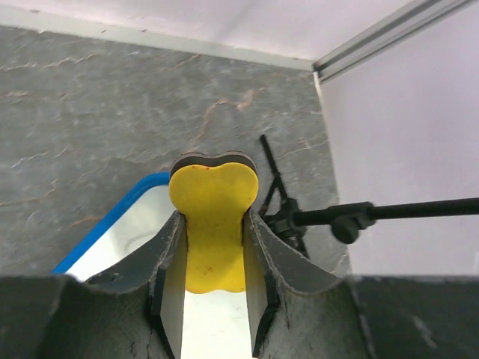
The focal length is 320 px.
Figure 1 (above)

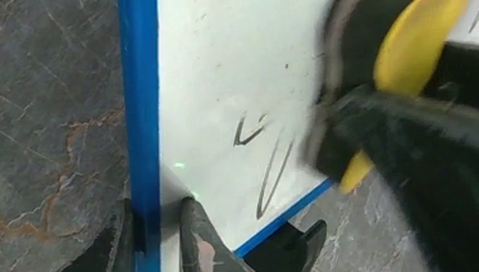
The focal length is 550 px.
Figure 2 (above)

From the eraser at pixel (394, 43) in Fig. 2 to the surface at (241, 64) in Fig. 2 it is 1.6 inches.
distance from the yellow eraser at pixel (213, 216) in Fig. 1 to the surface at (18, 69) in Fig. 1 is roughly 10.1 inches
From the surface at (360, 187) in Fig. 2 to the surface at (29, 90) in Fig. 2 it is 6.2 inches.
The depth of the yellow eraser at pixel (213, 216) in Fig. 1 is 5.3 inches.
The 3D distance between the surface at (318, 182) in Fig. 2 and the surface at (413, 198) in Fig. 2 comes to 2.2 inches.
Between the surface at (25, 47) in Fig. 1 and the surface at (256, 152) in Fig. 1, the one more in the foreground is the surface at (25, 47) in Fig. 1.
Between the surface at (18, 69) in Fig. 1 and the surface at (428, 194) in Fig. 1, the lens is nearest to the surface at (18, 69) in Fig. 1.
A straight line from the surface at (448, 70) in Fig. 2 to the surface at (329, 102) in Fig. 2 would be 1.4 inches long.
